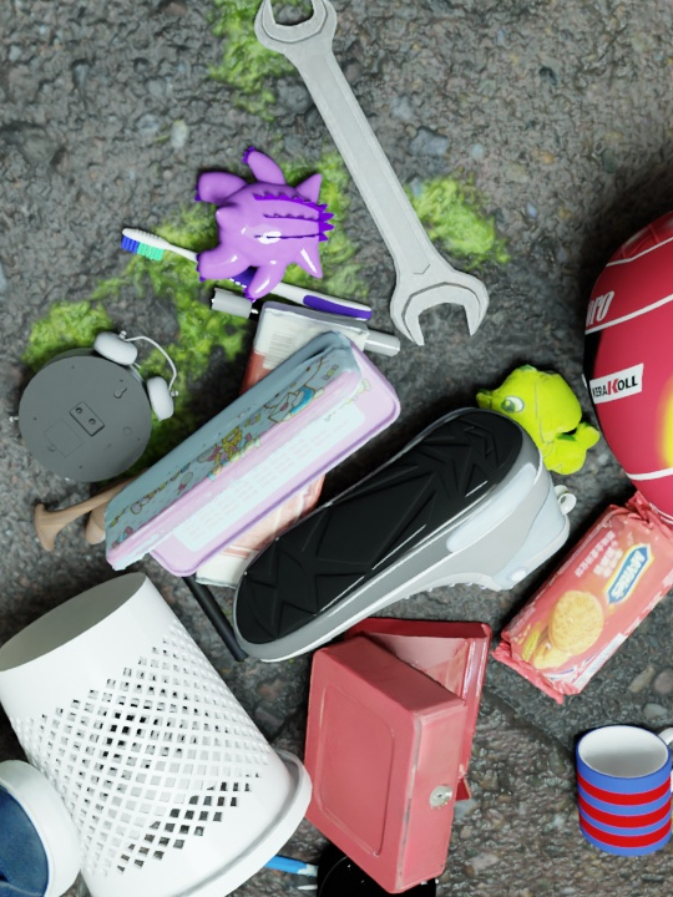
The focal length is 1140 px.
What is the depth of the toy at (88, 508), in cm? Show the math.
Endpoints: (34, 508), (132, 481)
Actual size ≈ 7.6 cm
Size in pixels = √((132 - 34)² + (508 - 481)²) = 102 px
Distance from the camera = focal length · actual size / size in pixels = 1140 · 7.6 / 102 = 84.9 cm
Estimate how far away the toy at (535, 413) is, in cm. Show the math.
Endpoints: (486, 390), (576, 472)
Actual size ≈ 9.1 cm
Size in pixels = √((576 - 486)² + (472 - 390)²) = 122 px
Distance from the camera = focal length · actual size / size in pixels = 1140 · 9.1 / 122 = 85.0 cm
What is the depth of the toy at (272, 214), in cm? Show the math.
Endpoints: (255, 148), (255, 300)
Actual size ≈ 10.4 cm
Size in pixels = 300 - 148 = 152 px
Distance from the camera = focal length · actual size / size in pixels = 1140 · 10.4 / 152 = 78.0 cm
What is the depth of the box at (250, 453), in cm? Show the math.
Endpoints: (110, 567), (375, 365)
Actual size ≈ 22.4 cm
Size in pixels = √((375 - 110)² + (567 - 365)²) = 333 px
Distance from the camera = focal length · actual size / size in pixels = 1140 · 22.4 / 333 = 76.7 cm
